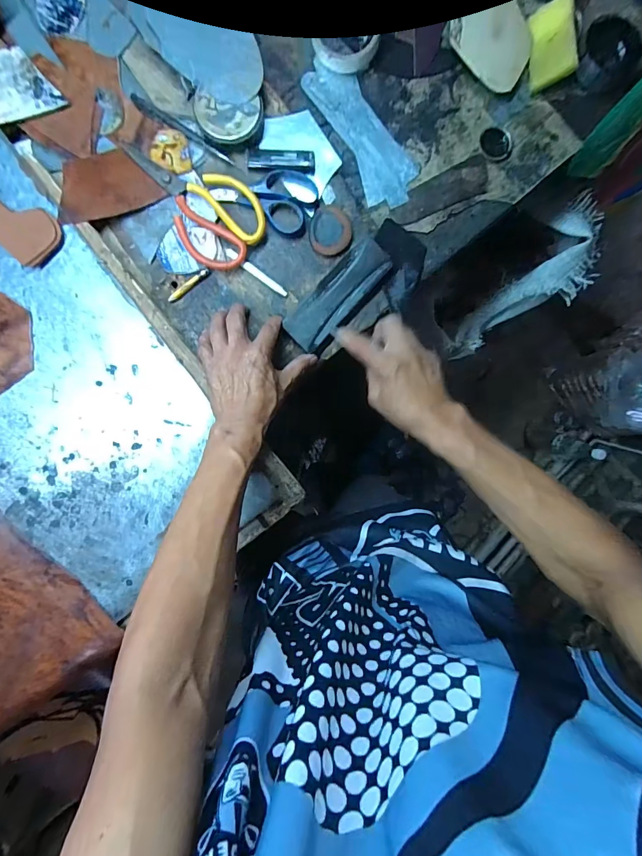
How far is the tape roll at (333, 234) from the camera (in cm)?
46.7
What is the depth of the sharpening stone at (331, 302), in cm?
46.9
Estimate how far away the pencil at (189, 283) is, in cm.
46.2
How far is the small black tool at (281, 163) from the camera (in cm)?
45.6
